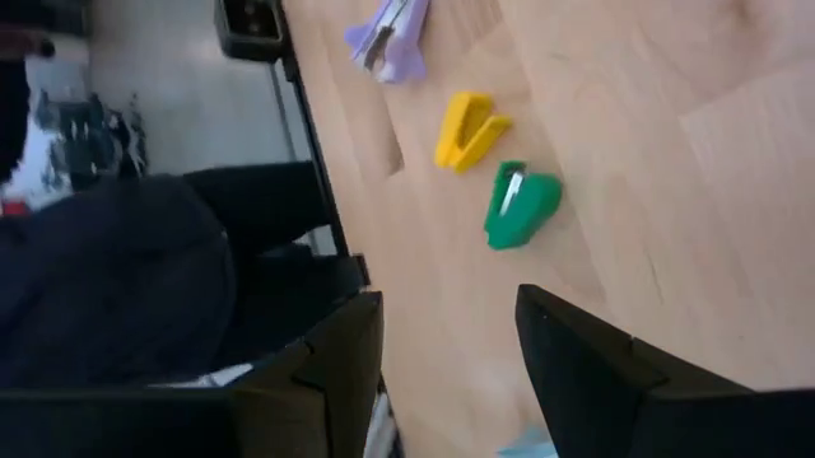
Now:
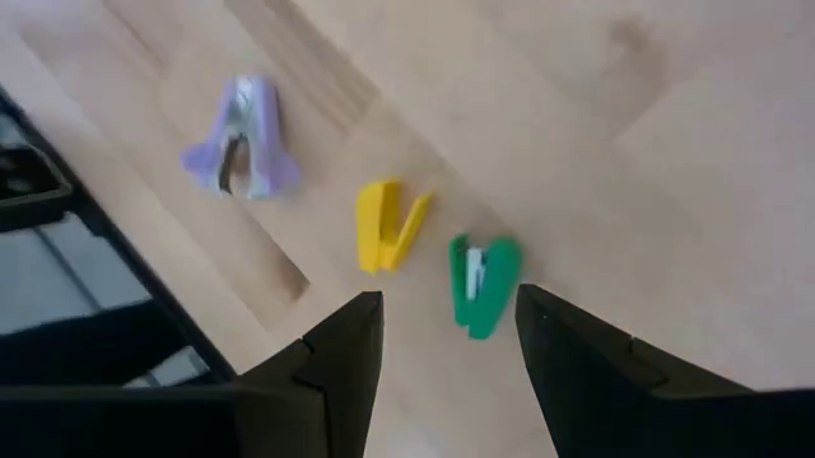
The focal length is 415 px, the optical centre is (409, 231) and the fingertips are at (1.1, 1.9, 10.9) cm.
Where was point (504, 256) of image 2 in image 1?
[540, 190]
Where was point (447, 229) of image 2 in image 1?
[510, 152]
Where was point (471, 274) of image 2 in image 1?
[509, 194]
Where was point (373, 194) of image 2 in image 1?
[461, 104]
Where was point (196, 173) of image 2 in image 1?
[352, 48]
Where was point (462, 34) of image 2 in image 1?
out of view
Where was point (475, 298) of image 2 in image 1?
[504, 215]
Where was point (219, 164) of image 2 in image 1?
[370, 47]
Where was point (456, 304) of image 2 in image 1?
[489, 214]
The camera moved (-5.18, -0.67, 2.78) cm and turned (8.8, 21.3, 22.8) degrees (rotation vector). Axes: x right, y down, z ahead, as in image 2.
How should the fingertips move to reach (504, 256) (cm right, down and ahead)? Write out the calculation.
Match in image 1: (540, 190)
Lens distortion: small
With the camera's turn undone = (540, 190) rotated by (-8.8, -21.3, -22.8) degrees = (372, 238)
Shift in x = 372 - 504 = -132 px
Pixels from centre = 372 - 409 = -37 px
Depth = (focal length × move right - pixels from centre × move ahead) / shift = (415 × (-5.18) - (-37) × 2.78) / (-132) = (-2149.7 - (-102.86)) / (-132) = -2046.84 / (-132) = 15.5 cm
Right of the camera = (x - centre x) × depth / focal length = (504 - 409) × 15.5 / 415 = 3.5 cm
Down from the camera = (y - centre y) × depth / focal length = (256 - 231) × 15.5 / 415 = 0.9 cm
Offset = (right, down, depth) - fingertips = (3.5, 0.9, 15.5) - (1.1, 1.9, 10.9) = (2.4, -1.0, 4.6) cm
Between the fingers? no
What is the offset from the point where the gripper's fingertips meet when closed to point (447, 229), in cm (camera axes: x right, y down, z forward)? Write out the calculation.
Match in image 1: (510, 152)
Lens distortion: small
With the camera's turn undone = (510, 152) rotated by (-8.8, -21.3, -22.8) degrees = (332, 214)
Shift in x = 332 - 447 = -115 px
Pixels from centre = 332 - 409 = -77 px
Depth = (focal length × move right - pixels from centre × move ahead) / shift = (415 × (-5.18) - (-77) × 2.78) / (-115) = (-2149.7 - (-214.06)) / (-115) = -1935.64 / (-115) = 16.8 cm
Right of the camera = (x - centre x) × depth / focal length = (447 - 409) × 16.8 / 415 = 1.5 cm
Down from the camera = (y - centre y) × depth / focal length = (229 - 231) × 16.8 / 415 = -0.1 cm
Offset = (right, down, depth) - fingertips = (1.5, -0.1, 16.8) - (1.1, 1.9, 10.9) = (0.4, -2.0, 5.9) cm
Between the fingers? no
